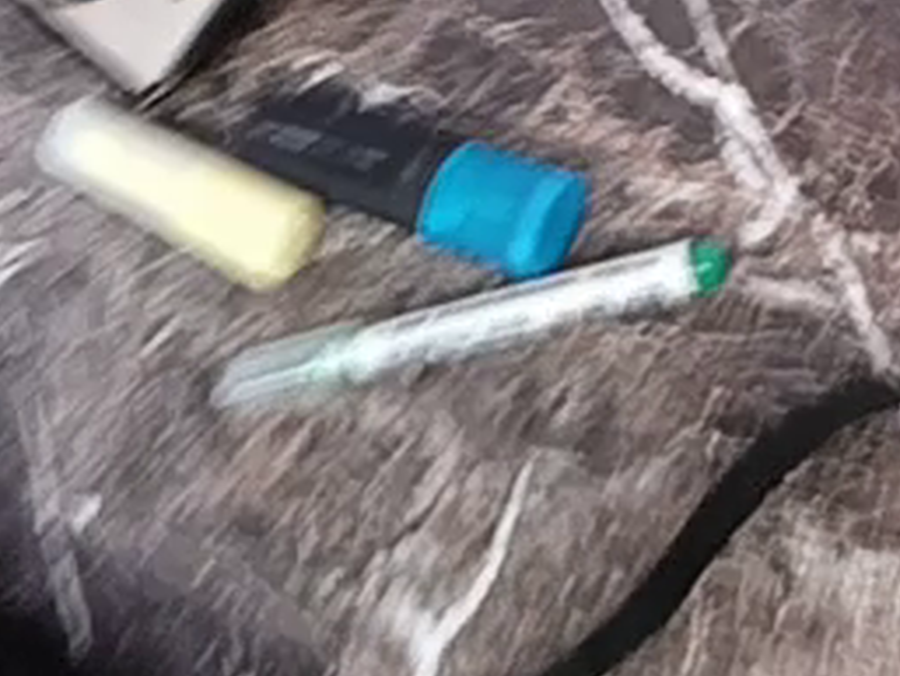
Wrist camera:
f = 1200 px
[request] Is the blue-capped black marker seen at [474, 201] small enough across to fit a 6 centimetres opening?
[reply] Yep.
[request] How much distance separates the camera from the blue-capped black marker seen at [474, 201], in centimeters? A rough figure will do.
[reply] 28 centimetres.
